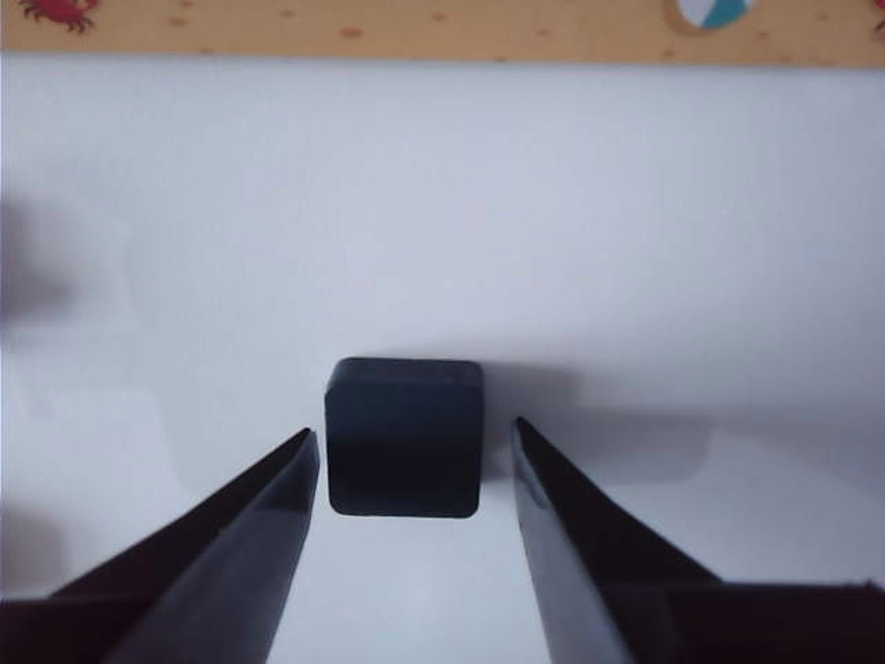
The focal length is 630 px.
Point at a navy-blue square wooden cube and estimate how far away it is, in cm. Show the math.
Pixel: (404, 418)
Edges: (327, 436), (482, 439)
Apparent span = sqrt((482 - 327)^2 + (439 - 436)^2) = 155 px
Physical span: about 3.0 cm
Depth = focal length * physical span / apparent span = 630 * 3.0 / 155 = 12.2 cm
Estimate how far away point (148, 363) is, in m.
0.137
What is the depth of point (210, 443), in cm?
14.4
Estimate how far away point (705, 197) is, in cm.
12.3
